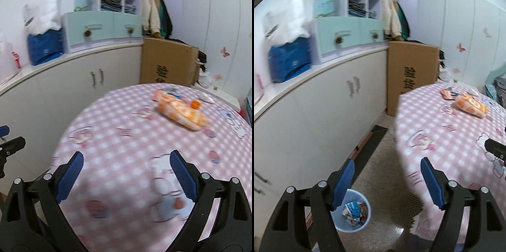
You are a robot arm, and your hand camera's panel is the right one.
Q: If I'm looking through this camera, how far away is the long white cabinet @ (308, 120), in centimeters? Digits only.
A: 49.1
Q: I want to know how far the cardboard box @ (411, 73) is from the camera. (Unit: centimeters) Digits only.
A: 97.3
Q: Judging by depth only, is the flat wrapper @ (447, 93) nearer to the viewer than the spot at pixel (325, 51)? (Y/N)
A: Y
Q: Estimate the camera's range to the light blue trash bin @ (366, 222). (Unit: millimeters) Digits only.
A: 422
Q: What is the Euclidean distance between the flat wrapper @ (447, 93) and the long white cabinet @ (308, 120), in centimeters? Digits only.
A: 59.5
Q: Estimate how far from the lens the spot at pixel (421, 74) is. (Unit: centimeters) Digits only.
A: 93.5
